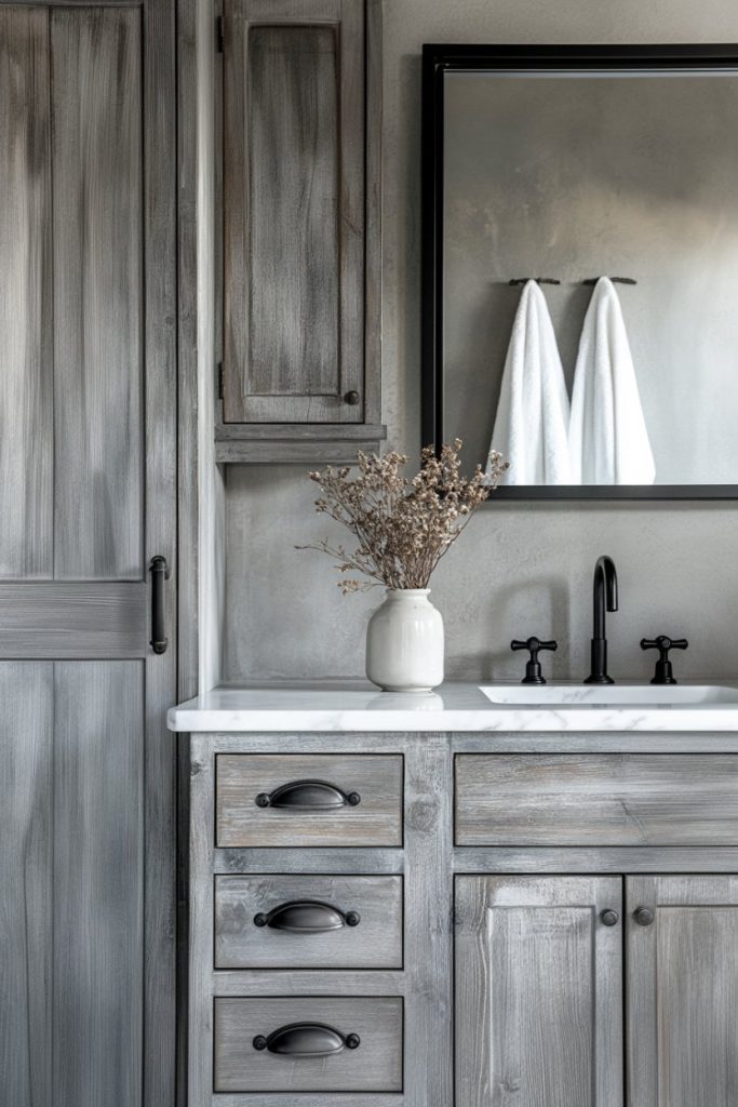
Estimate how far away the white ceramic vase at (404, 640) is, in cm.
186.2
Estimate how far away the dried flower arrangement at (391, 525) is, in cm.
186.9
